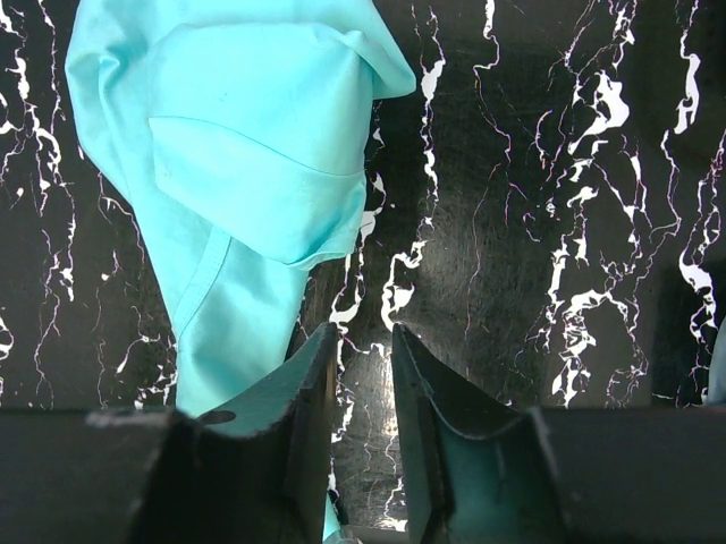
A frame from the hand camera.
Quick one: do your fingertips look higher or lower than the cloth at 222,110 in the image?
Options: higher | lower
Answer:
lower
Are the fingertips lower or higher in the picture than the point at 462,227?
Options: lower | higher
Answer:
lower
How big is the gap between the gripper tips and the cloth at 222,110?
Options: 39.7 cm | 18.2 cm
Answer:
18.2 cm
